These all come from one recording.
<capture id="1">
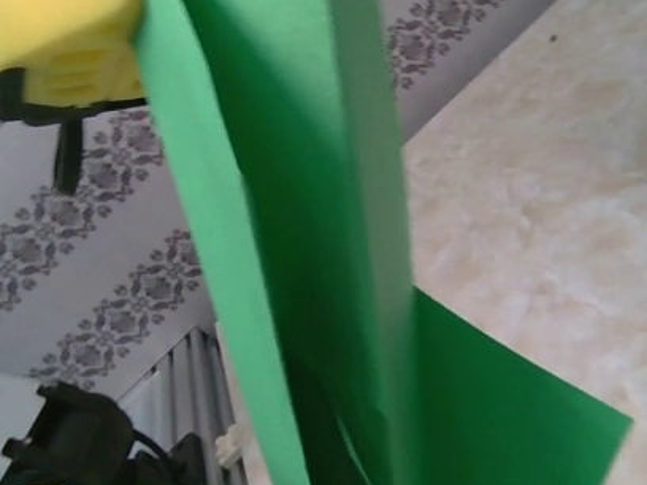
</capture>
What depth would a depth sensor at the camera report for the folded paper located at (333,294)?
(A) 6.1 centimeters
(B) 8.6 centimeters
(B) 8.6 centimeters
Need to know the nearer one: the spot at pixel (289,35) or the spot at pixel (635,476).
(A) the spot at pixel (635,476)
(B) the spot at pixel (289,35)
(B) the spot at pixel (289,35)
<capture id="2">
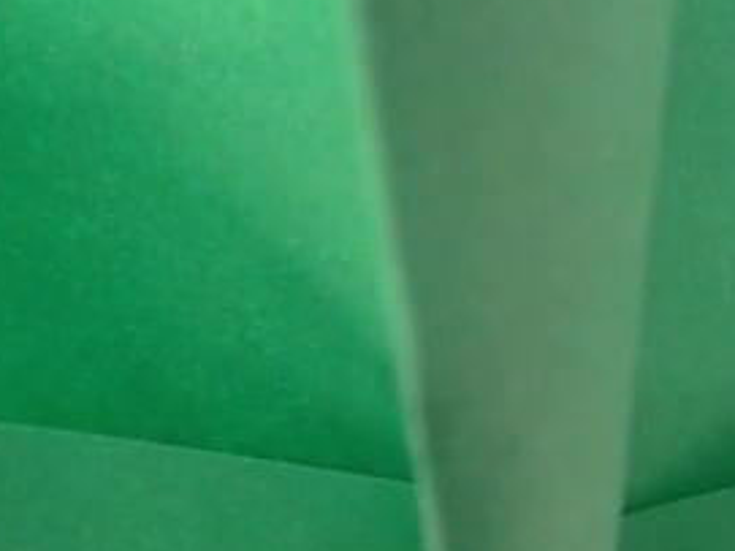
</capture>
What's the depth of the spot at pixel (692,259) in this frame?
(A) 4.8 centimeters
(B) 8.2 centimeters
(B) 8.2 centimeters
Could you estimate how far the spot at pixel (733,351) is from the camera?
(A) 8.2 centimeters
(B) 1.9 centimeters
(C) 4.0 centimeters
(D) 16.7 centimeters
(A) 8.2 centimeters
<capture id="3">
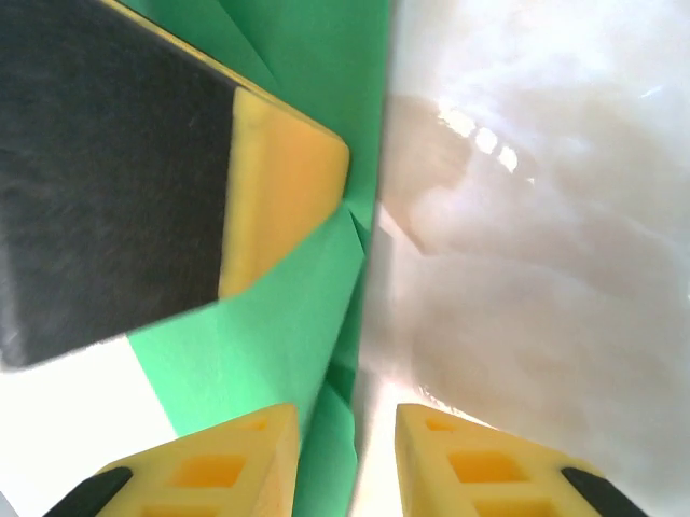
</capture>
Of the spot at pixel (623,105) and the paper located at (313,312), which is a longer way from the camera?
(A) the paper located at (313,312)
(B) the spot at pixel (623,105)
(A) the paper located at (313,312)
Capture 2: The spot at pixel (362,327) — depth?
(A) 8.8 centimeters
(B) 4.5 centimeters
(A) 8.8 centimeters
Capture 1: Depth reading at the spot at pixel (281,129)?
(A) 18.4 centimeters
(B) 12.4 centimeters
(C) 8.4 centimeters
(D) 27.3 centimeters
(C) 8.4 centimeters
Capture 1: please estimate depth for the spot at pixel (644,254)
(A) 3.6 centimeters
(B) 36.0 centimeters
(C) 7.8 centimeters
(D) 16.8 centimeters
(B) 36.0 centimeters
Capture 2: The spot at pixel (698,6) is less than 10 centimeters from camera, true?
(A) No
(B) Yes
(B) Yes
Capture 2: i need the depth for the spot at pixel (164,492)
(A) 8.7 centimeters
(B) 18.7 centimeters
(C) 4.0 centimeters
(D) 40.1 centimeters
(A) 8.7 centimeters
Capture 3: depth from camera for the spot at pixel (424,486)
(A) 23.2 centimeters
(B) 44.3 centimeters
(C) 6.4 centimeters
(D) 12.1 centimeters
(C) 6.4 centimeters
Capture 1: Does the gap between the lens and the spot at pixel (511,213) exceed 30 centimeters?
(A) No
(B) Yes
(B) Yes
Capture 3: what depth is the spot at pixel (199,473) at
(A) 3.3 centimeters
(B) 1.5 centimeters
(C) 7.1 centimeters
(C) 7.1 centimeters
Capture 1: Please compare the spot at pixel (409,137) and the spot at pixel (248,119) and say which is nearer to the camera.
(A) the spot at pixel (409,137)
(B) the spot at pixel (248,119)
(B) the spot at pixel (248,119)
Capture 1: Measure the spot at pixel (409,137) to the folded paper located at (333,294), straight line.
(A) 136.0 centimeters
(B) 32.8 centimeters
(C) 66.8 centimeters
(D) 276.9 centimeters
(C) 66.8 centimeters
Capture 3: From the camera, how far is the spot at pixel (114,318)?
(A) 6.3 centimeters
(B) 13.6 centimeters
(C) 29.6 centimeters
(A) 6.3 centimeters
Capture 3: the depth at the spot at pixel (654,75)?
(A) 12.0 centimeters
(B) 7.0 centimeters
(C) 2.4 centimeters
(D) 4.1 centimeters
(B) 7.0 centimeters
